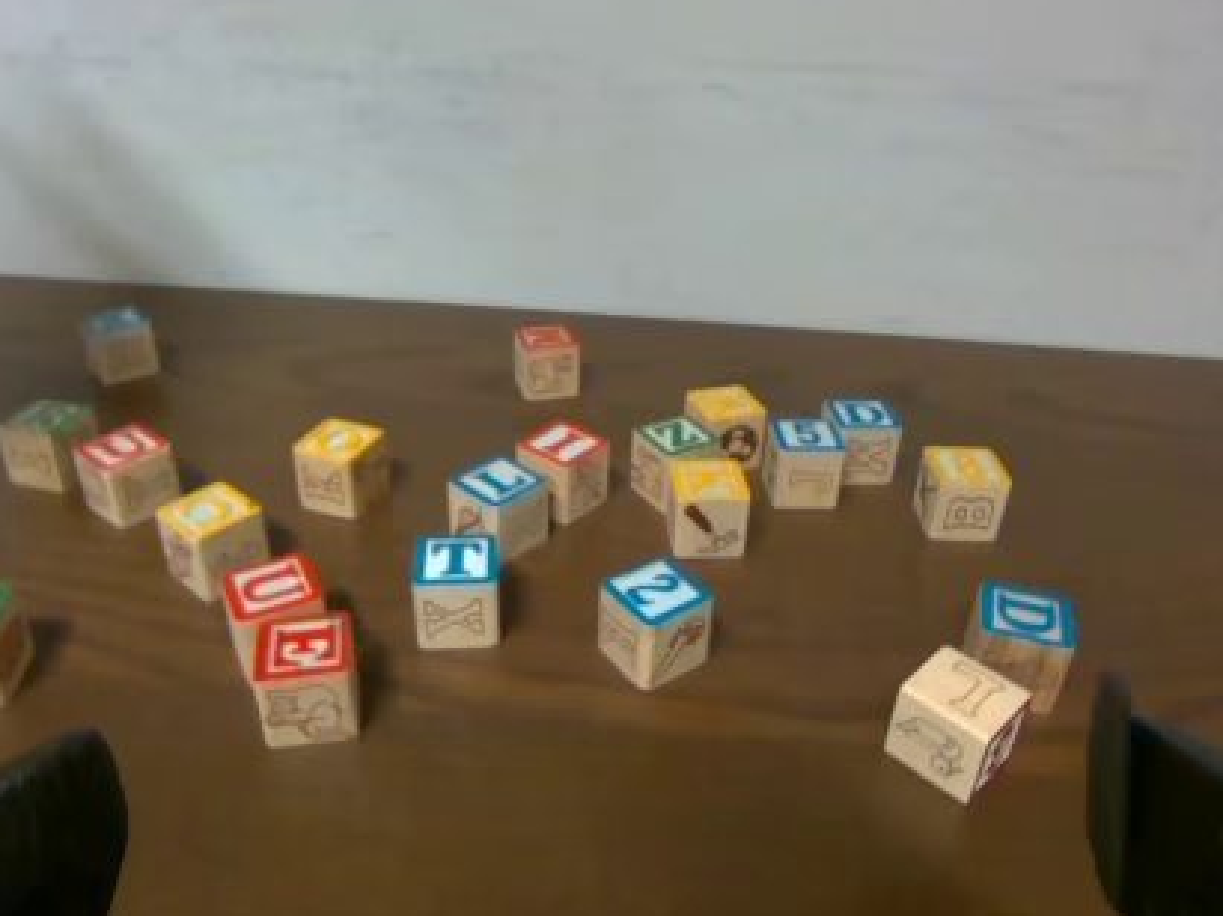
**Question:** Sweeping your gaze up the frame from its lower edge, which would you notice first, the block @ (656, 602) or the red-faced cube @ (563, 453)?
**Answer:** the block

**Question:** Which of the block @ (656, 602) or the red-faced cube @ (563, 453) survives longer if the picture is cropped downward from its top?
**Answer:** the block

